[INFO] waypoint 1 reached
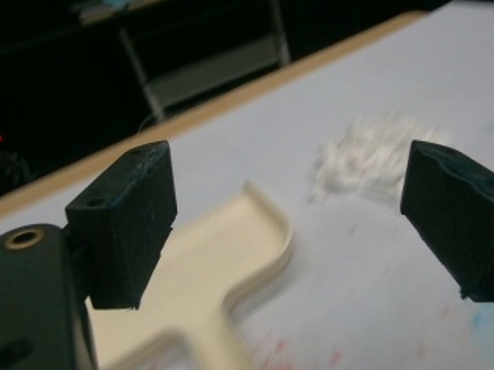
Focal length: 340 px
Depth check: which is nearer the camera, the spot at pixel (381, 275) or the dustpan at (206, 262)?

spot at pixel (381, 275)

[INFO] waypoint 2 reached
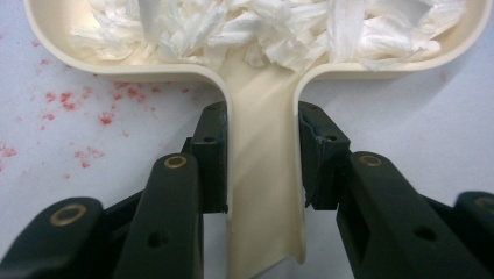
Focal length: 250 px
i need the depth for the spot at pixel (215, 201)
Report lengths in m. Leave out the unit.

0.079

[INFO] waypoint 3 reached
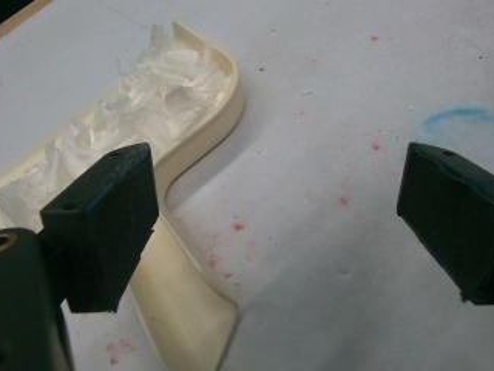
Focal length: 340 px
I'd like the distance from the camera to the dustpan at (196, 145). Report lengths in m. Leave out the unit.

0.162

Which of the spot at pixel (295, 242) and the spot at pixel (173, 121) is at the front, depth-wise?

spot at pixel (295, 242)

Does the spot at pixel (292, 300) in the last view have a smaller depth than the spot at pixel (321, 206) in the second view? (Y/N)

N

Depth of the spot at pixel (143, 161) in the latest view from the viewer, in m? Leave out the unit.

0.098

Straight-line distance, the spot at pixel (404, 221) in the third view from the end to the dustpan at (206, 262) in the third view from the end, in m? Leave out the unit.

0.179

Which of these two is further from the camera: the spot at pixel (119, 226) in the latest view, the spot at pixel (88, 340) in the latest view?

spot at pixel (88, 340) in the latest view

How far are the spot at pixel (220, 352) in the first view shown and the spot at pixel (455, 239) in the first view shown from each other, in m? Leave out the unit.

0.194

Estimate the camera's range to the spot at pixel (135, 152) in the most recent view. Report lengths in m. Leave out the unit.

0.100

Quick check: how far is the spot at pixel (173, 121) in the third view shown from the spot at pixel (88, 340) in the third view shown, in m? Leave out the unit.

0.101

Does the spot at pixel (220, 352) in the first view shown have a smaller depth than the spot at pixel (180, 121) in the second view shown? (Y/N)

N

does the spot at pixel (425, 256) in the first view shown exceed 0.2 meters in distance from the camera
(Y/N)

Y

